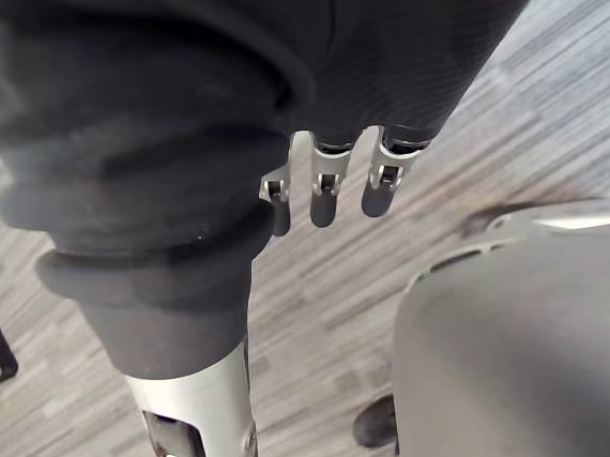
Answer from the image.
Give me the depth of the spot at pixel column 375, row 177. Somewhere near 157 mm.
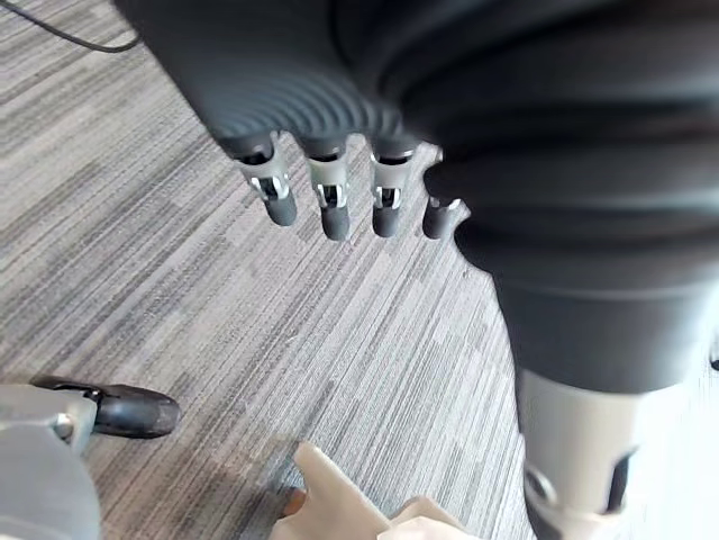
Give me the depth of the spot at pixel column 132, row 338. Somewhere near 495 mm.
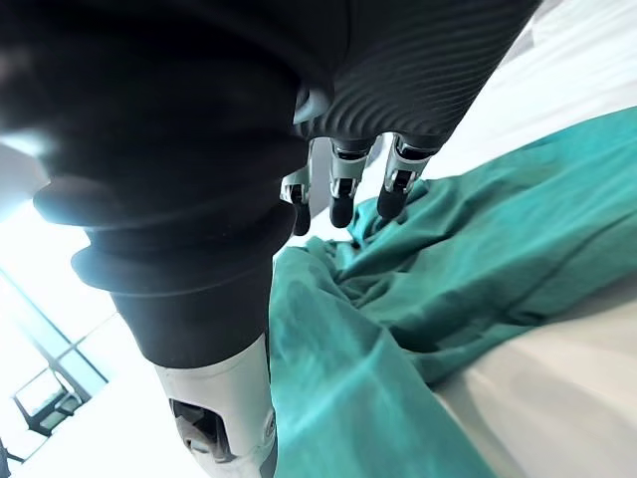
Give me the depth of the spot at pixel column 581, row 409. Somewhere near 99 mm.
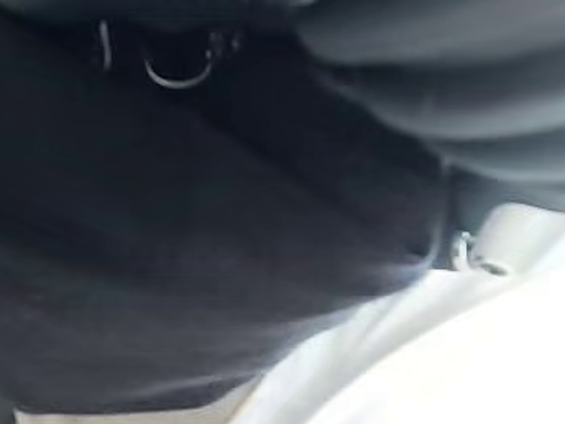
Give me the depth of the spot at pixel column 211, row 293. Somewhere near 69 mm.
